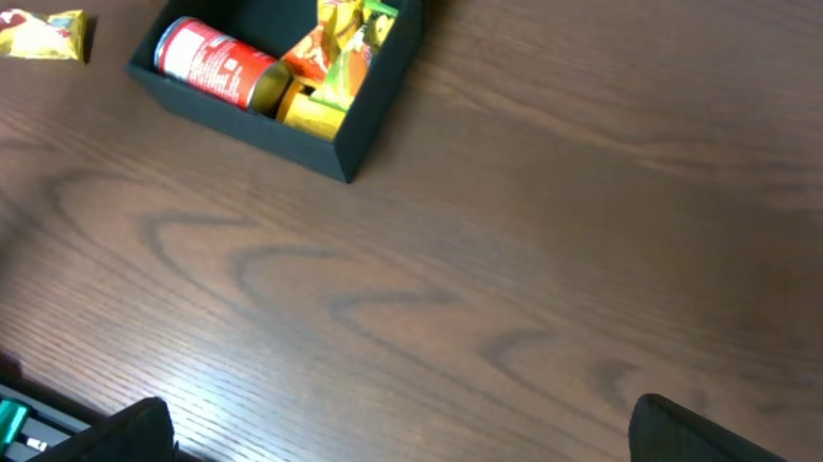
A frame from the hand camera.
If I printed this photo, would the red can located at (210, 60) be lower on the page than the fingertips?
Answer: no
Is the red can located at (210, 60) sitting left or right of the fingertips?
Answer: left
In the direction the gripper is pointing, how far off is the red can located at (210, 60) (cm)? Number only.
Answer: 35.5
